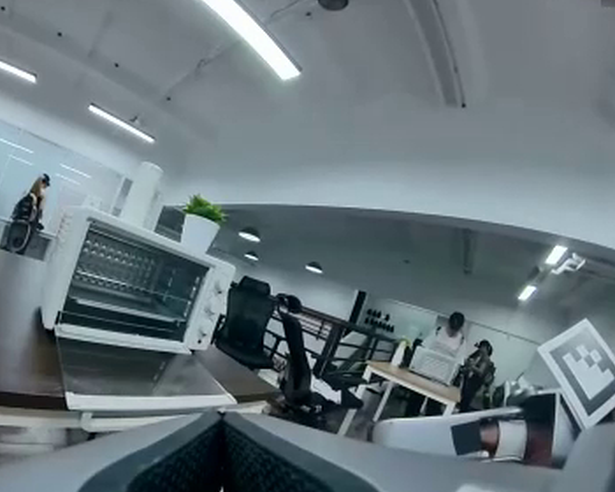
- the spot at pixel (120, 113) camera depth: 4.0m
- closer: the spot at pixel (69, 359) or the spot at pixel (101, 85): The spot at pixel (69, 359)
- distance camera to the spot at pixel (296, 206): 3.5m
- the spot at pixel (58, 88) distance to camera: 3.1m
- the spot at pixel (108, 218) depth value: 0.4m
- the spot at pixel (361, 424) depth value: 2.6m
